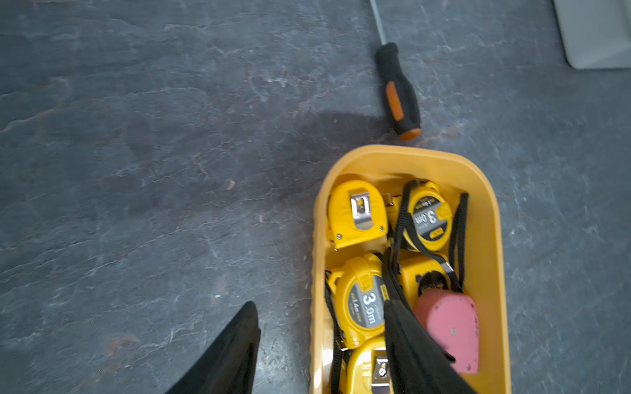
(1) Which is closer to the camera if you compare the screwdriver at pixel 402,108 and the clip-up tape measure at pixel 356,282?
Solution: The clip-up tape measure.
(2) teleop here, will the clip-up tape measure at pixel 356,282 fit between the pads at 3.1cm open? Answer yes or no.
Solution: No.
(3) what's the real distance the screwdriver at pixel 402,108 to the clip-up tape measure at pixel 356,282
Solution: 16.2cm.
